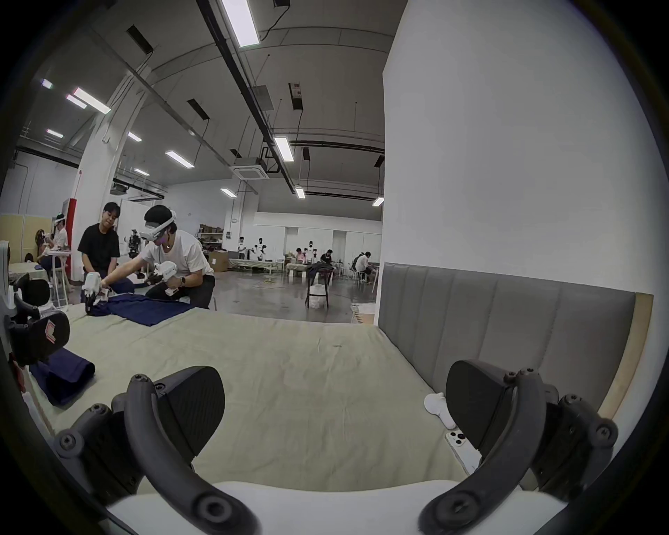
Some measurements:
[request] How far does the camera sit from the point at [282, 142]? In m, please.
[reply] It's about 3.85 m away.
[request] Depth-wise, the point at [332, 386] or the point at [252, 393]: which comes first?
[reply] I'd say the point at [252, 393].
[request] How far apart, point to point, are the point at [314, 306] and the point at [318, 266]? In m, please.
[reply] roughly 0.66 m
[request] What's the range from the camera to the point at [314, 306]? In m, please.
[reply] I'd say 3.22 m.
